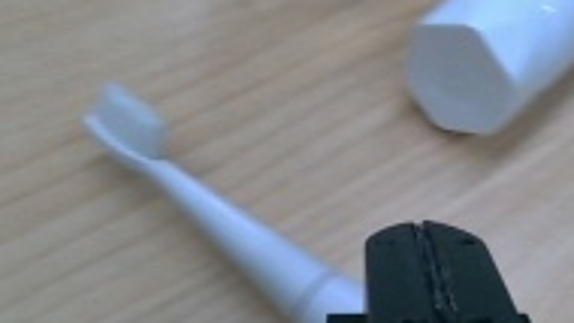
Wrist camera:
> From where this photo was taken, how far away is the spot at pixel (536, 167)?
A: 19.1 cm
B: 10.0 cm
A: 19.1 cm
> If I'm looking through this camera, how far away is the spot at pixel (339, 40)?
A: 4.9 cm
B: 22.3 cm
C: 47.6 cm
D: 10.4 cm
B: 22.3 cm
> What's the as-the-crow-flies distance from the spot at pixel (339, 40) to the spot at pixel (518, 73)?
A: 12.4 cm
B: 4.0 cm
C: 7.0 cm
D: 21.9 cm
C: 7.0 cm
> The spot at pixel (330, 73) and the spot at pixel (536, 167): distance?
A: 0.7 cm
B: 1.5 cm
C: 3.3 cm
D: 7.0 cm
D: 7.0 cm
